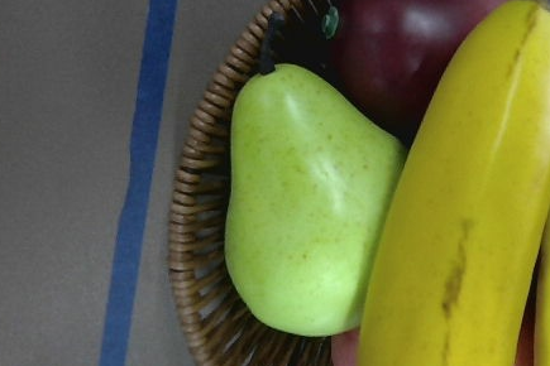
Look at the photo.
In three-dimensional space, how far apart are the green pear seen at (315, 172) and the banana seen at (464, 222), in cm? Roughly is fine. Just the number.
5

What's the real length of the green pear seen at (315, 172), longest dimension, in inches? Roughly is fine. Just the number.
3

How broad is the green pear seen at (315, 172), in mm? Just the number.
50

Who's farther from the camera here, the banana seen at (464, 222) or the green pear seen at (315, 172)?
green pear

